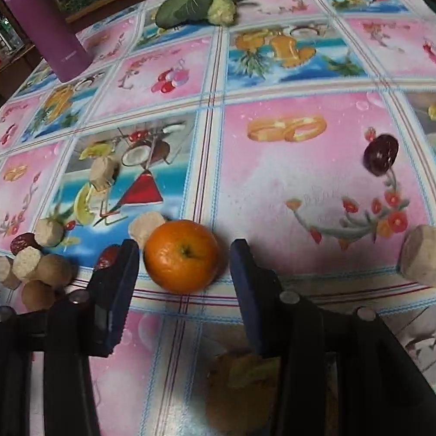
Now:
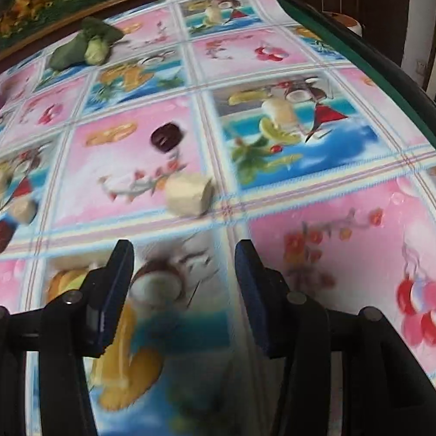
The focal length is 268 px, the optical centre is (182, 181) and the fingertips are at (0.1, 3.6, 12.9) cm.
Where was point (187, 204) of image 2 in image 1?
out of view
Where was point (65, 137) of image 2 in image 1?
[207, 118]
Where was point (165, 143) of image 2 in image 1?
[389, 163]
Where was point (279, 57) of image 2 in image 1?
out of view
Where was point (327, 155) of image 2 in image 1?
out of view
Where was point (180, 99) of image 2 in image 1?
[370, 95]
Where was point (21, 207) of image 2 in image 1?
[149, 225]
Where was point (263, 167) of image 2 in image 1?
out of view
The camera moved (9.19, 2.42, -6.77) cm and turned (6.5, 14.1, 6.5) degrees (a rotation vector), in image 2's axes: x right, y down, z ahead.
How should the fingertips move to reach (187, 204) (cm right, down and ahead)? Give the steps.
Same point in image 1: out of view, so can't triangulate
Depth by eye ≈ 15.6 cm
Right of the camera = (x − centre x) × depth / focal length = (187 − 182) × 15.6 / 268 = 0.3 cm
Down from the camera = (y − centre y) × depth / focal length = (204 − 181) × 15.6 / 268 = 1.3 cm
Offset = (right, down, depth) − fingertips = (0.3, 1.3, 15.6) − (0.1, 3.6, 12.9) = (0.2, -2.3, 2.7) cm
Between the fingers? no
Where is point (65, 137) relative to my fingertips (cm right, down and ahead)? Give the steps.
Same point in image 1: (207, 118)
Lens distortion: too large to triangulate
Depth by eye ≈ 26.7 cm
Right of the camera ≈ -12.7 cm
Down from the camera ≈ -4.8 cm
Offset = (right, down, depth) − fingertips = (-12.7, -4.8, 26.7) − (0.1, 3.6, 12.9) = (-12.8, -8.4, 13.8) cm
Between the fingers? no
